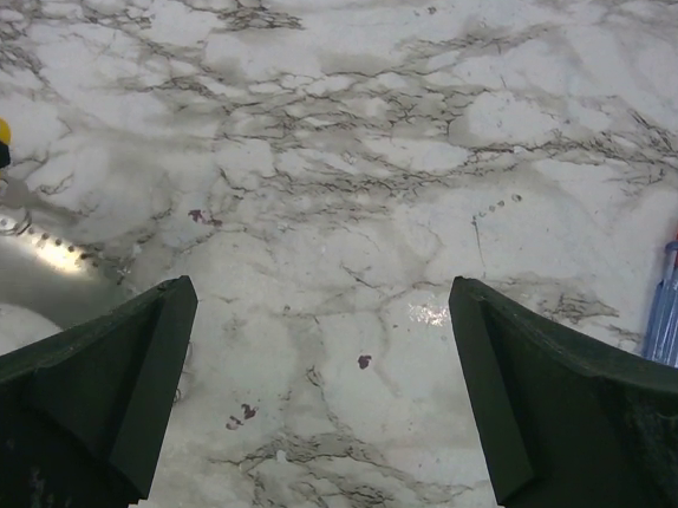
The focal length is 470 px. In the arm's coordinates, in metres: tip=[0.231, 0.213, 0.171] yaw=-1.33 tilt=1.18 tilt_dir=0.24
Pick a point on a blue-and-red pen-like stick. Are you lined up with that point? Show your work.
Blue-and-red pen-like stick: at (677, 306)
Going straight down, the gripper lands at: (334, 336)
Error right in the image ≈ 0.217 m
Error up in the image ≈ 0.013 m
Image right, in the arm's axes = (cos(yaw), sin(yaw)) = (cos(-1.33), sin(-1.33)) = (0.238, -0.971)
Image up, in the arm's axes = (-sin(yaw), cos(yaw)) = (0.971, 0.238)
Move = error right × image right + error up × image up = 0.217 × (0.238, -0.971) + 0.013 × (0.971, 0.238) = (0.064, -0.208) m
Goal = tip + move = (0.231, 0.213) + (0.064, -0.208) = (0.295, 0.005) m
Length of the move = √(0.064² + (-0.208)²) = 0.218 m
Lined up (within 0.02 m)? 0.218 ≥ 0.02, so no
